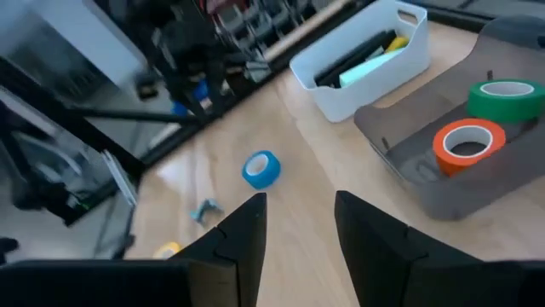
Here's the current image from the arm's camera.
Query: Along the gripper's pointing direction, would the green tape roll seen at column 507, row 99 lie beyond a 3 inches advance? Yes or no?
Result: Yes
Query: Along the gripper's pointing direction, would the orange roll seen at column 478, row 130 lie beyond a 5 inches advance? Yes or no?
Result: Yes
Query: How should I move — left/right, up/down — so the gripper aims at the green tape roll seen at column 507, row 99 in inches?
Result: Right 8.7 inches, then up 0.5 inches
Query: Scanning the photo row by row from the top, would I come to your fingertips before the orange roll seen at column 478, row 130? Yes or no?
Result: No
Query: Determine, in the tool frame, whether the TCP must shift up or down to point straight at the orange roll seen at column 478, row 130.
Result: Down
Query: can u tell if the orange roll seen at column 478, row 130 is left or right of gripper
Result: Right
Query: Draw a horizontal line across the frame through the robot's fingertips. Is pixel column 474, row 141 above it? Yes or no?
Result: Yes
